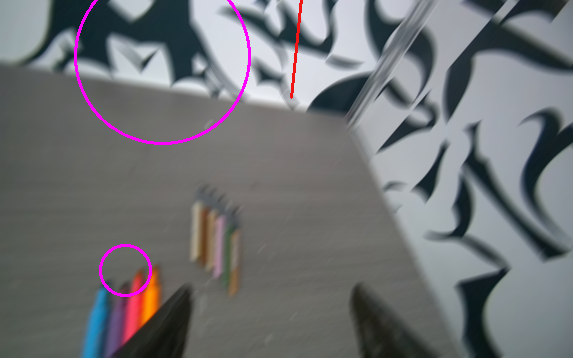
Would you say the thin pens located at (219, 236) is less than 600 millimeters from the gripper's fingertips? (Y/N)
Y
